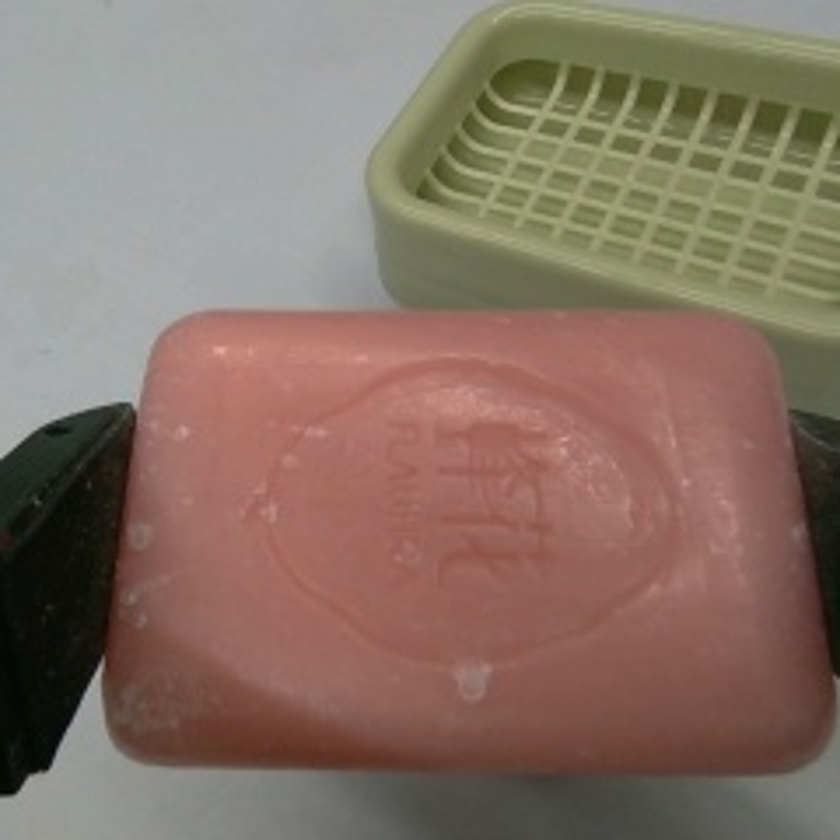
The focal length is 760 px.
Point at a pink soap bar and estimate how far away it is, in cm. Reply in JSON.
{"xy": [463, 565], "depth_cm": 8.0}
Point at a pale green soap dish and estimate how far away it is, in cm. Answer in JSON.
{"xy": [635, 159], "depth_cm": 19.0}
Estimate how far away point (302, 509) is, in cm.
8.3
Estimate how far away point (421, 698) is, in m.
0.075
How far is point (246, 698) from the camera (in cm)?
7.6
